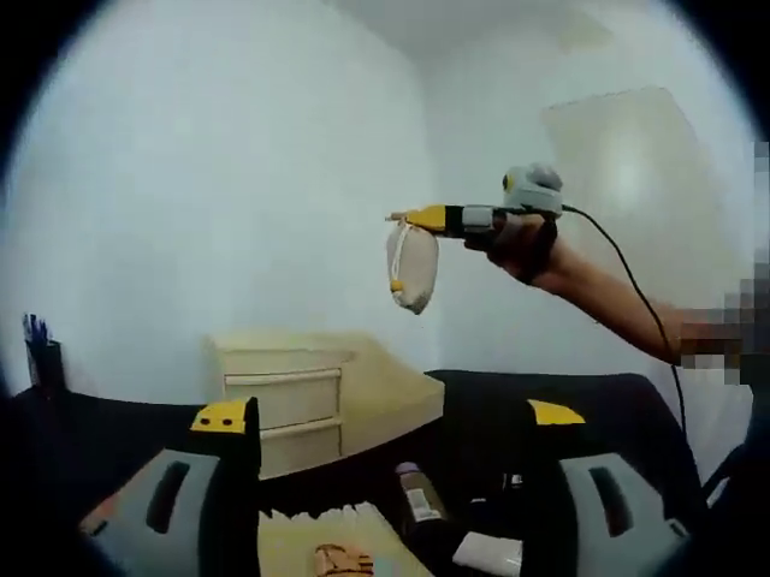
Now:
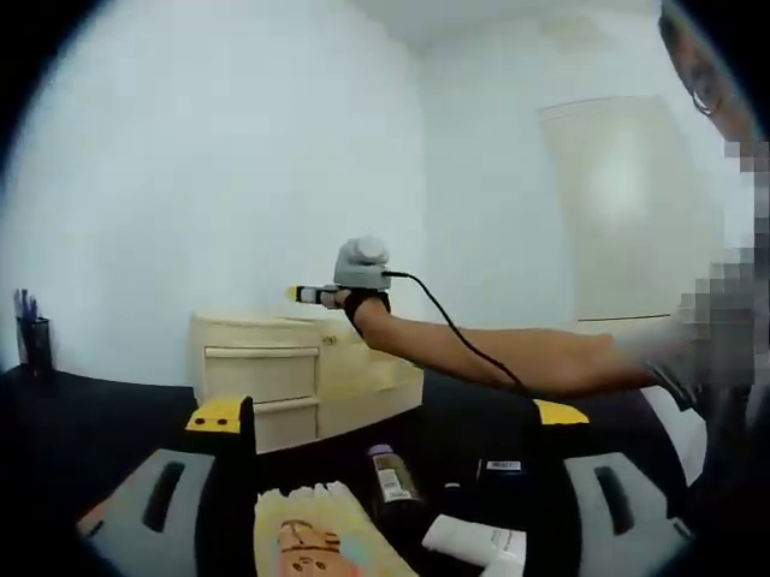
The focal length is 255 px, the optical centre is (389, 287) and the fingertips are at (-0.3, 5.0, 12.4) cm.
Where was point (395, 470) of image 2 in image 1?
[422, 489]
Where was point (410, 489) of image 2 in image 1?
[439, 509]
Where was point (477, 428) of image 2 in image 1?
[500, 439]
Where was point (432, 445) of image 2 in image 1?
[457, 460]
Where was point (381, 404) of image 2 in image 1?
[403, 419]
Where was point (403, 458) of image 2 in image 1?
[428, 476]
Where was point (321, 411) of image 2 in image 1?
[344, 431]
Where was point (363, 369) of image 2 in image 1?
[385, 386]
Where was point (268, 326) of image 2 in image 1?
[287, 350]
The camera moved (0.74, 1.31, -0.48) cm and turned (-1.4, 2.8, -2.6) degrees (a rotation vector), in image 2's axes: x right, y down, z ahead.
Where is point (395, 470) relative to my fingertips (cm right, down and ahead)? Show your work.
Same point in image 1: (422, 489)
Lens distortion: too large to triangulate
Depth ≈ 16.6 cm
Right of the camera ≈ 0.4 cm
Down from the camera ≈ 14.6 cm
Offset = (right, down, depth) - fingertips = (0.4, 14.6, 16.6) - (-0.3, 5.0, 12.4) = (0.7, 9.6, 4.2) cm
Between the fingers? no
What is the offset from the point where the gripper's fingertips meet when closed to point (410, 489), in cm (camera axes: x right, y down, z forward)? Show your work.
Same point in image 1: (439, 509)
Lens distortion: too large to triangulate
Depth ≈ 14.1 cm
Right of the camera ≈ 1.5 cm
Down from the camera ≈ 14.6 cm
Offset = (right, down, depth) - fingertips = (1.5, 14.6, 14.1) - (-0.3, 5.0, 12.4) = (1.8, 9.6, 1.7) cm
Between the fingers? no
